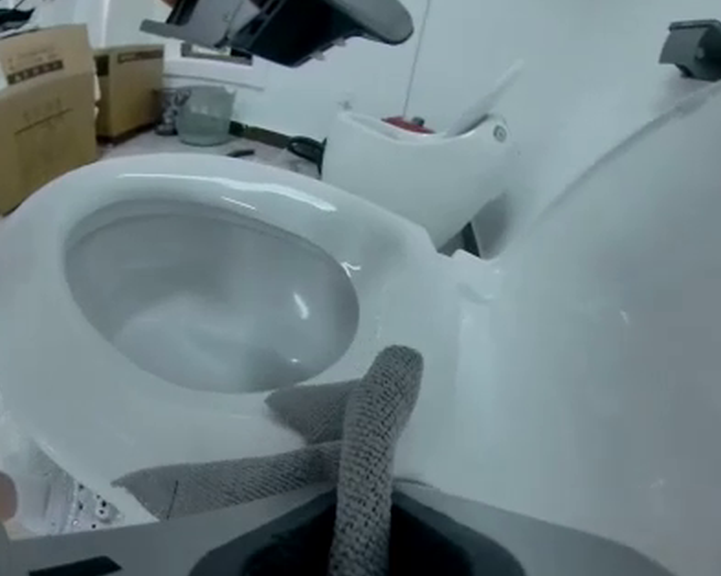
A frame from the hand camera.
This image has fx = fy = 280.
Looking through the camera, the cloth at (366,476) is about 0.078m away.
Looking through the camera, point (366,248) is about 0.310m away.
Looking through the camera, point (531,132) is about 1.255m away.
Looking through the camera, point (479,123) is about 0.827m away.
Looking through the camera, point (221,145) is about 1.581m away.
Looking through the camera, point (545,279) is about 0.253m away.
